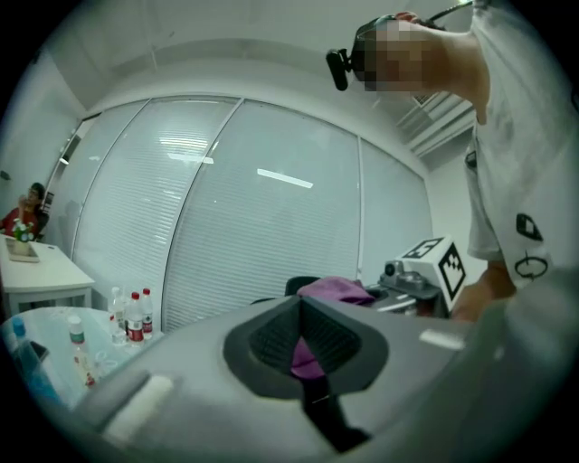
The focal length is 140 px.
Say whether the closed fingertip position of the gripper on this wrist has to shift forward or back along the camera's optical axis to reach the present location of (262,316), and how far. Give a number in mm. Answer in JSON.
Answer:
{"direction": "back", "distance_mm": 37}

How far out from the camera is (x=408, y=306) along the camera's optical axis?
0.326ft

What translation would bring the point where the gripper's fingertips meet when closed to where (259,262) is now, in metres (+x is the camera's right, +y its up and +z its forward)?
(-0.167, -0.106, 0.550)

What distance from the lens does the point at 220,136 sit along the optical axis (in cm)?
73.7

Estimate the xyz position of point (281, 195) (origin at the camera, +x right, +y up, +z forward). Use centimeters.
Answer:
(-5.2, 19.9, 75.2)

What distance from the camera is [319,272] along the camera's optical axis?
71.7 cm

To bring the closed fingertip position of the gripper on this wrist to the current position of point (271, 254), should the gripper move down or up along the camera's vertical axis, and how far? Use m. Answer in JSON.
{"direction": "down", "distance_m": 0.068}

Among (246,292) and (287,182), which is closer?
(246,292)

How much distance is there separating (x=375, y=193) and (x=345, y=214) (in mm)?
370

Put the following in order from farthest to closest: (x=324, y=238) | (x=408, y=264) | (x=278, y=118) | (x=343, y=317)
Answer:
1. (x=278, y=118)
2. (x=324, y=238)
3. (x=408, y=264)
4. (x=343, y=317)

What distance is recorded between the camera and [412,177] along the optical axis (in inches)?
42.85

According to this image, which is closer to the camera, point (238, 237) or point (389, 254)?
point (238, 237)

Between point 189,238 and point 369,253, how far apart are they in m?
1.065

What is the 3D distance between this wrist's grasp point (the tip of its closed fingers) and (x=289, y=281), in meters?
0.429

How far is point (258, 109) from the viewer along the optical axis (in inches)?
33.20

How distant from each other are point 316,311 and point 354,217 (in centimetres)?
85.5

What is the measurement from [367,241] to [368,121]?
1.309 meters

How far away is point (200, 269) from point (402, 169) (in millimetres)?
1823

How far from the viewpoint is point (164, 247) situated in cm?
54.6

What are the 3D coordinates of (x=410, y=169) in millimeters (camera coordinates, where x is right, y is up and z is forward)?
(1281, 661, 1111)

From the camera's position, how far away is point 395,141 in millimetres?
1143

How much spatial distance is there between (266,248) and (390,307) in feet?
2.023

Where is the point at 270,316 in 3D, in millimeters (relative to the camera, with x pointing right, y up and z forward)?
(-13, -51, 74)

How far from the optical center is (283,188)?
762mm

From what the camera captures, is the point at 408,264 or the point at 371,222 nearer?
the point at 408,264

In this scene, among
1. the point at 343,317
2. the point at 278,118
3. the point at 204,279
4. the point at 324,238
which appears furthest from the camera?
the point at 278,118

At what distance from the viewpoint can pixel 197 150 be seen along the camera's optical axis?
0.680 meters
